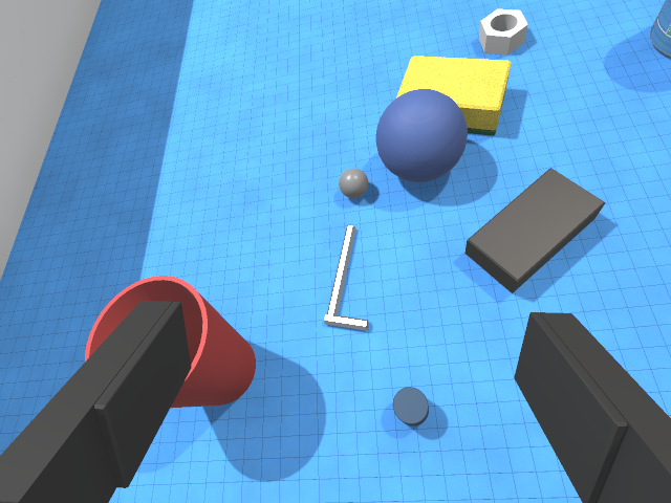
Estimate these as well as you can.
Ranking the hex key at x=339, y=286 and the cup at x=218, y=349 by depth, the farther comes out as the hex key.
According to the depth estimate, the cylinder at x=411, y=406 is 10.3 inches from the camera.
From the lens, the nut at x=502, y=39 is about 15.4 inches away.
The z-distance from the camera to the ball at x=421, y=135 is 11.9 inches.
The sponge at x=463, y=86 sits 14.0 inches from the camera.
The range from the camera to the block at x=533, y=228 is 11.6 inches.
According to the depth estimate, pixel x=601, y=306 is 11.2 inches from the camera.
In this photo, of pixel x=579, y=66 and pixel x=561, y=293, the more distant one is pixel x=579, y=66.
